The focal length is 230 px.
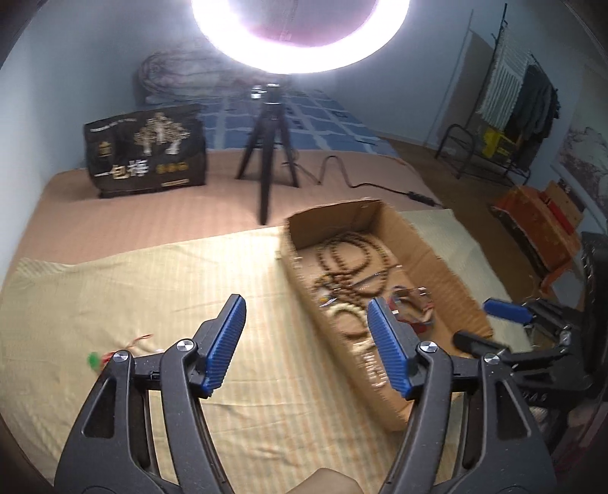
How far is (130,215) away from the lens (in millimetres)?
307

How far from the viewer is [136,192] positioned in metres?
0.339

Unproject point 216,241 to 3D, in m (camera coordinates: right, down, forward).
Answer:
(-0.119, 0.001, 0.302)

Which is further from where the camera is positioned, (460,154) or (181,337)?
(460,154)

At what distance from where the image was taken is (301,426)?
169 mm

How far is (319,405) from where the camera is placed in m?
0.186

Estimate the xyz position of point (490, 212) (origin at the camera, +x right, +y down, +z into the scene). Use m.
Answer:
(1.319, -0.195, 1.277)

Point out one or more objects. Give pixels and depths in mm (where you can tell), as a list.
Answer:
- ring light [300, 33]
- cardboard box [380, 265]: 314 mm
- green-and-red scrap [100, 358]

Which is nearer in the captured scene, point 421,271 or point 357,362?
point 357,362

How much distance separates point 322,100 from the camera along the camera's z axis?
1.058 metres

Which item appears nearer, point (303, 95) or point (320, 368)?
point (320, 368)

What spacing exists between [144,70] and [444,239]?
119.7cm

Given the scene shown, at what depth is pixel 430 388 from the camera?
5.4 cm

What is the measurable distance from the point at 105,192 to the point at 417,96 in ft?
6.722

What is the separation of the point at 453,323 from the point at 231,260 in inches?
11.95

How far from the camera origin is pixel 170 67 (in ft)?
2.156

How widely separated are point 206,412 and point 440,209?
554 mm

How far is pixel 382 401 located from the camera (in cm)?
15.0
